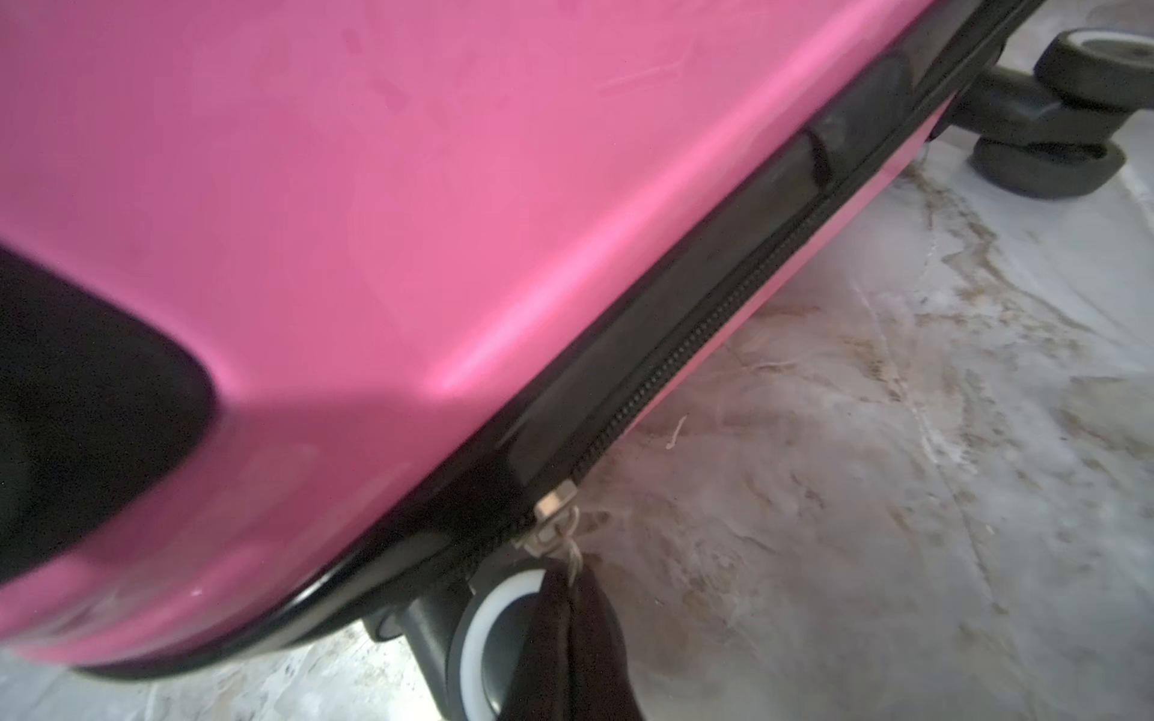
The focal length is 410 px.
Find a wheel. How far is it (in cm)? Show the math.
Pixel: (1047, 169)
Edge pixels: (1046, 198), (1048, 144)
Size in pixels = sqrt((1048 - 1046)^2 + (198 - 144)^2) = 54 px
Actual size: about 2.4 cm
Distance = focal length * actual size / size in pixels = 410 * 2.4 / 54 = 18.2 cm
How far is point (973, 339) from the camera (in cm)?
18.5
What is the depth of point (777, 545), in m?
0.166
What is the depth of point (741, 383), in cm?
19.5
